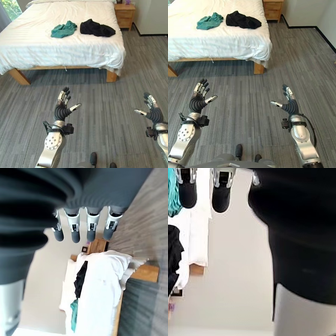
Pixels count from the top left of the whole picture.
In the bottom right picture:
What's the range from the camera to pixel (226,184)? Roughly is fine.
17 centimeters or so.

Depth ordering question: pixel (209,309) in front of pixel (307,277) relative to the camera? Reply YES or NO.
NO

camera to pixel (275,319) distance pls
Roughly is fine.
Close to 10 centimeters.

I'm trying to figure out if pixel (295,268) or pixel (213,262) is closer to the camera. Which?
pixel (295,268)

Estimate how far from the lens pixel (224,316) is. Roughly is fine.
Its depth is about 219 centimeters.

